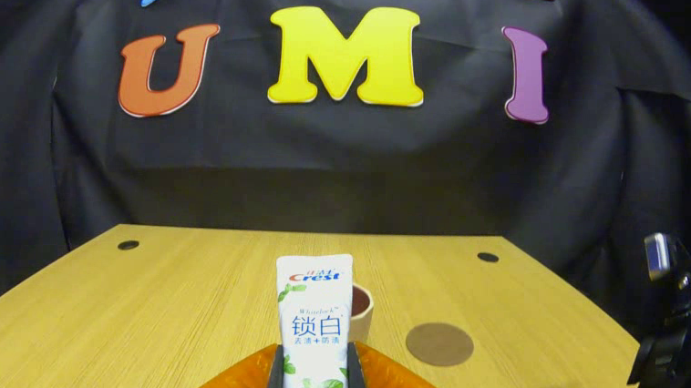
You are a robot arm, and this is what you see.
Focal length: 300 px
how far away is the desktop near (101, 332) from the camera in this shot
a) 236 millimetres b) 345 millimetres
a
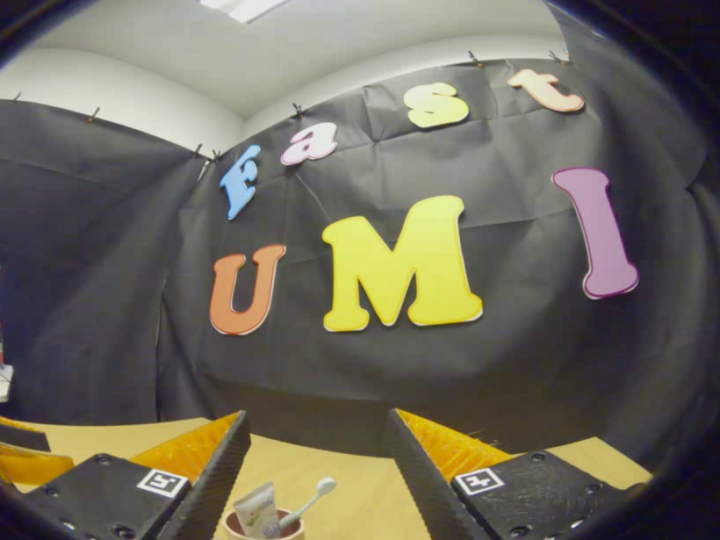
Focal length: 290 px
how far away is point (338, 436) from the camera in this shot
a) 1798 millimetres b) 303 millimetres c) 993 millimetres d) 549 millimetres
d
